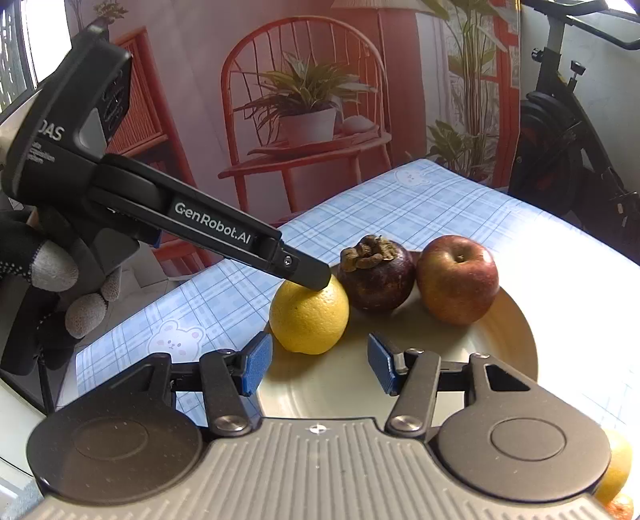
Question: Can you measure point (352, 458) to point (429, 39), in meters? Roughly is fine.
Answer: 0.87 meters.

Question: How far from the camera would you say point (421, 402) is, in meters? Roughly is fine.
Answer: 0.07 meters.

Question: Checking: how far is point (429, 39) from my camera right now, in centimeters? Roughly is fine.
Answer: 58 centimeters.

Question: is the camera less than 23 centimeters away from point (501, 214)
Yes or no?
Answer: No.

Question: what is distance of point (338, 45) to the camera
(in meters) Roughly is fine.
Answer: 0.56 meters.

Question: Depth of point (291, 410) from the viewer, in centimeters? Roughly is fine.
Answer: 17 centimeters.

